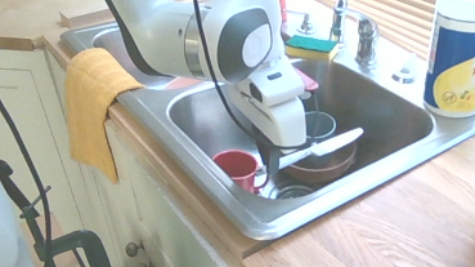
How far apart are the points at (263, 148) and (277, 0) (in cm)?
25.5
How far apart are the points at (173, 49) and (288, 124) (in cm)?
18.8
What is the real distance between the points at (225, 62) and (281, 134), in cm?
15.1
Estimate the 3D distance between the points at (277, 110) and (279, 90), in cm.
2.7
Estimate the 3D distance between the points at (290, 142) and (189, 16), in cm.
22.2
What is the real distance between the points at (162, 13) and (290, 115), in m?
0.212
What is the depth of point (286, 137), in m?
0.717
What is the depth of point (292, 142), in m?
0.726
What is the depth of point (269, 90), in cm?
68.9
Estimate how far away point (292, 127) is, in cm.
71.5
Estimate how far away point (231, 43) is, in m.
0.593
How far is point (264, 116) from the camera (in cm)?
75.1
